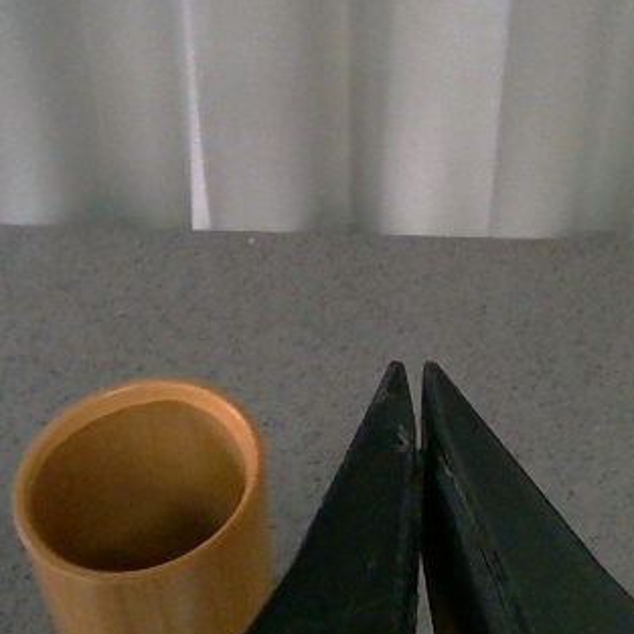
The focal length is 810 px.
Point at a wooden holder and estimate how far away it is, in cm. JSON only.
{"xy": [142, 517], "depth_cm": 31.9}
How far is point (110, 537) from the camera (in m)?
0.310
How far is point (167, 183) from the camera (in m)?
0.628
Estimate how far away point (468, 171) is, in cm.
58.0
